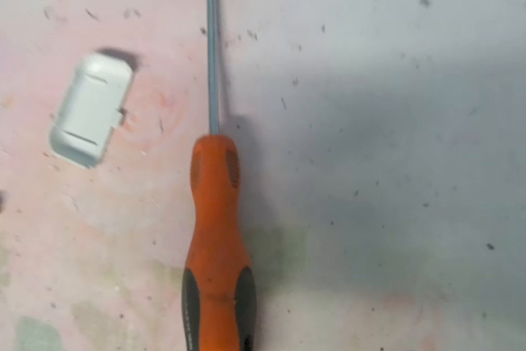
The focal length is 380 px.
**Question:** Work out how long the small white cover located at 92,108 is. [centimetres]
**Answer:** ~5.8cm.

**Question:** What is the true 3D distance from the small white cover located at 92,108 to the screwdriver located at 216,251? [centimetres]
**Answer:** ~10.9cm.

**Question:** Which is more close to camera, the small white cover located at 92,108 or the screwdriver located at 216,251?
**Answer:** The screwdriver.

